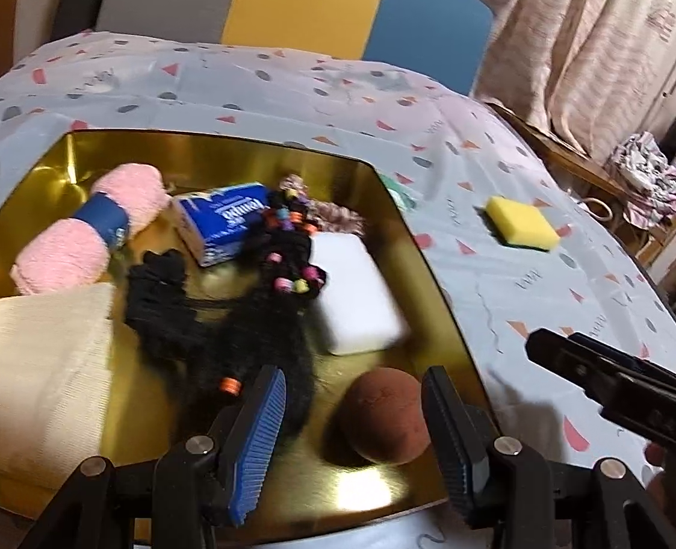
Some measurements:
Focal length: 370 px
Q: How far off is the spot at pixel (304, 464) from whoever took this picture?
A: From the lens, the spot at pixel (304, 464) is about 6.8 inches away.
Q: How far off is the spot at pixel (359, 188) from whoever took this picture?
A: From the lens, the spot at pixel (359, 188) is about 13.0 inches away.
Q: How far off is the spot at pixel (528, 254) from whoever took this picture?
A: From the lens, the spot at pixel (528, 254) is about 17.2 inches away.
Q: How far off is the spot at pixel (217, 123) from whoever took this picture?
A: From the lens, the spot at pixel (217, 123) is about 16.2 inches away.
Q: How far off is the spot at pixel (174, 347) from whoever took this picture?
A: From the lens, the spot at pixel (174, 347) is about 6.4 inches away.
